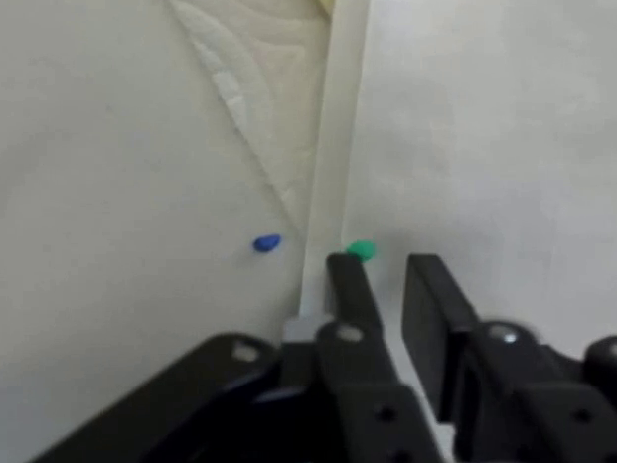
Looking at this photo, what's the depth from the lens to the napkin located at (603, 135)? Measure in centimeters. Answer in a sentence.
The camera is separated from the napkin located at (603, 135) by 18.2 cm.
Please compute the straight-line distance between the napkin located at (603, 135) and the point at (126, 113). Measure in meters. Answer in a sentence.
The point at (126, 113) lies at a distance from the napkin located at (603, 135) of about 0.114 m.
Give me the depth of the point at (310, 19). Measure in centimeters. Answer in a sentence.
The point at (310, 19) sits 16.2 cm from the camera.
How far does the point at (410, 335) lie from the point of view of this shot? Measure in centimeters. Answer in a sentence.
From where the picture was taken, the point at (410, 335) is about 18.4 cm away.
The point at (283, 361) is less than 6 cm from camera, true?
Nope
